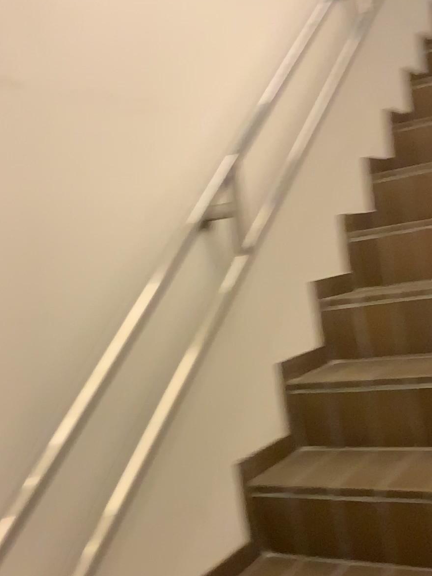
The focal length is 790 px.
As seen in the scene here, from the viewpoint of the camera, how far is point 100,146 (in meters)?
1.52

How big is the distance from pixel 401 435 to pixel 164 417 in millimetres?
684

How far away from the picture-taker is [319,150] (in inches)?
96.5

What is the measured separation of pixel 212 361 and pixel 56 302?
52cm

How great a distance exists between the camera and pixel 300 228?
89.3 inches

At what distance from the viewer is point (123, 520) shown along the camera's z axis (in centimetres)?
144

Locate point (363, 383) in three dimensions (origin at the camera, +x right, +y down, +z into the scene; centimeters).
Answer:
(36, 24, 194)

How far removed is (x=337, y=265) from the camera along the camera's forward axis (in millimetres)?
2472

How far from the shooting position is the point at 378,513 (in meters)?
1.65

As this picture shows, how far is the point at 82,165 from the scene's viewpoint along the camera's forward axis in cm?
147

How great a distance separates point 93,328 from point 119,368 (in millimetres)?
102

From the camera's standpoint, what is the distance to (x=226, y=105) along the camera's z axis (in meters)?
1.97

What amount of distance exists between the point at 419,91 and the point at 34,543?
2522mm

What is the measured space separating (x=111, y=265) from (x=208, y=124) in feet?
1.76

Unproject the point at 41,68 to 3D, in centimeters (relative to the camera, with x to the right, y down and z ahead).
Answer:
(-30, -38, 140)

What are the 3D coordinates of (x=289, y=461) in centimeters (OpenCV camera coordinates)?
(18, 42, 191)

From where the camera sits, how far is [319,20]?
2543mm
